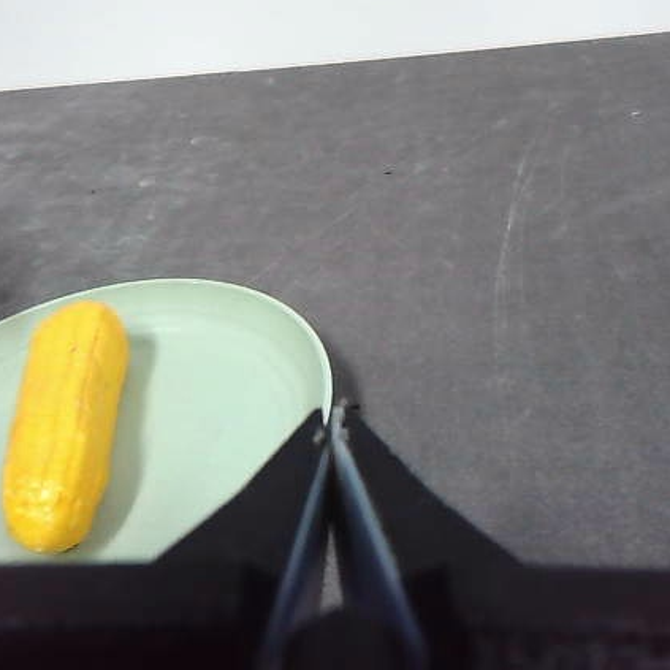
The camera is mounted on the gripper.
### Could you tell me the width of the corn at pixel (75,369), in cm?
3.8 cm

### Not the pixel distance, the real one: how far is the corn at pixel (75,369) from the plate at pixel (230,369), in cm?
7.1 cm

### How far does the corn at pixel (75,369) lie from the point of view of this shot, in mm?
297 mm

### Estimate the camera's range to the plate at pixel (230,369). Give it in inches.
13.3 in

